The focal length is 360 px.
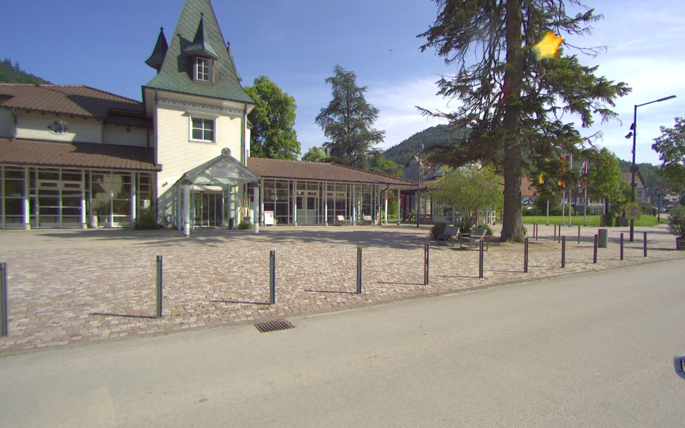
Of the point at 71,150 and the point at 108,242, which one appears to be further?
the point at 71,150

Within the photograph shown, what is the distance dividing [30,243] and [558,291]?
1562 centimetres

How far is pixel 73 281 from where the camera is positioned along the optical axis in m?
7.15

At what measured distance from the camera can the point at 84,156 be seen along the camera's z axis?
2027cm

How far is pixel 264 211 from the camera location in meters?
24.6

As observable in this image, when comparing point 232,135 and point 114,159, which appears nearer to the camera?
point 114,159

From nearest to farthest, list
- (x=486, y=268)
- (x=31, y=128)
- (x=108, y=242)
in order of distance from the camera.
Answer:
(x=486, y=268) < (x=108, y=242) < (x=31, y=128)

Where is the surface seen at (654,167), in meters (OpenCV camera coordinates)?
(17.90, -2.54, 20.19)

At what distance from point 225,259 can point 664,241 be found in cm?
2018

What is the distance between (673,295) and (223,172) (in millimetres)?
15250

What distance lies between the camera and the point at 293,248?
39.8 ft

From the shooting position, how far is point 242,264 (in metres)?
9.20

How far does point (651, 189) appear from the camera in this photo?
43.8 meters

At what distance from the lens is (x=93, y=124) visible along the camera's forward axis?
933 inches

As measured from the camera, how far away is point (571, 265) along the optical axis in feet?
33.1

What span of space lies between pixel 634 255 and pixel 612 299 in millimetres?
8067

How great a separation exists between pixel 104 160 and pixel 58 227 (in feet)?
13.8

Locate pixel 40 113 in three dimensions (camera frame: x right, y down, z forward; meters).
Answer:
(-18.85, -6.02, 22.43)

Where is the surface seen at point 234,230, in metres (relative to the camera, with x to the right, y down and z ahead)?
(-5.61, 0.81, 18.57)

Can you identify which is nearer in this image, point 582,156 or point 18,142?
point 582,156

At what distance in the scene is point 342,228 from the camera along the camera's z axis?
21.1m

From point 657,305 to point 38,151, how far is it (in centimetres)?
2648

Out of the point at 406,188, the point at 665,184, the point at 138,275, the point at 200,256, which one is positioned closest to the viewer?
the point at 138,275
